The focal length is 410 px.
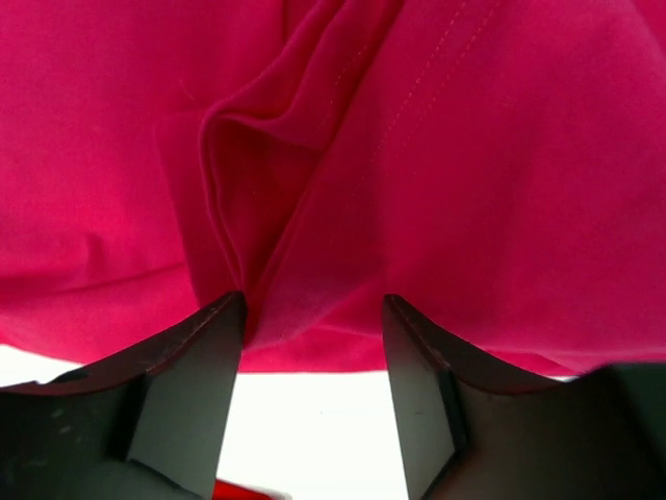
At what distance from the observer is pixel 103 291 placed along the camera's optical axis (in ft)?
0.642

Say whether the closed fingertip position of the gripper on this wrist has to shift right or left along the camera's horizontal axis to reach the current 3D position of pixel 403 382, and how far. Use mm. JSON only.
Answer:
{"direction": "right", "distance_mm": 26}

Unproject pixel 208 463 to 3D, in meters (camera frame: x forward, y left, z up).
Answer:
(0.109, 0.032, -0.056)

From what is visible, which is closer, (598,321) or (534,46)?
(534,46)

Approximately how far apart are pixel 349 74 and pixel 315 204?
0.143 ft

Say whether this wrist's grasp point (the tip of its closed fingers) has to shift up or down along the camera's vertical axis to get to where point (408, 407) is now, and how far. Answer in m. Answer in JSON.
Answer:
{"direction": "down", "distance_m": 0.023}

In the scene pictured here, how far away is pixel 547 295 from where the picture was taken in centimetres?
15.2

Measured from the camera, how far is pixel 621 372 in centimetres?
3.5

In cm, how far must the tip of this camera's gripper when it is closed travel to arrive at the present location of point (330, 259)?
1.7

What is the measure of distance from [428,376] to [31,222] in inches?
7.26

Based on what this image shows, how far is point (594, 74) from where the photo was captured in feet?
0.394

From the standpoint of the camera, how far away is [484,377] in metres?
0.073

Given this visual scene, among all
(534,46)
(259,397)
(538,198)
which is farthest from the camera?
(259,397)

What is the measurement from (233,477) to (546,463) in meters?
0.326

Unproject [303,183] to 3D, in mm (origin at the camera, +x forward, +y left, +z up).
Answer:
(148, 9, 27)

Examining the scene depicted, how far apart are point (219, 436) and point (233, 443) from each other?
0.627 feet

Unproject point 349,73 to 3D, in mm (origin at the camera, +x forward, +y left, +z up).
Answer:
(128, -6, 58)

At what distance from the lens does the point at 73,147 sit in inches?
6.53

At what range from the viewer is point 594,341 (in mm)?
152

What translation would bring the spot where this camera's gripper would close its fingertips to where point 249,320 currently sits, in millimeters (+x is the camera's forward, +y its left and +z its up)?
(8, 25, -8)

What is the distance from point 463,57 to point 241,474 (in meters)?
0.317

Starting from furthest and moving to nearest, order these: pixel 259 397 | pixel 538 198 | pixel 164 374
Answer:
1. pixel 259 397
2. pixel 538 198
3. pixel 164 374

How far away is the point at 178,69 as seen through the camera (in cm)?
14.9

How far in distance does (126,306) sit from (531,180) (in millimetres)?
184

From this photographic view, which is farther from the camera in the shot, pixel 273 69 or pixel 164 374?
pixel 273 69

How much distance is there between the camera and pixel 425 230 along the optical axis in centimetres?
15.3
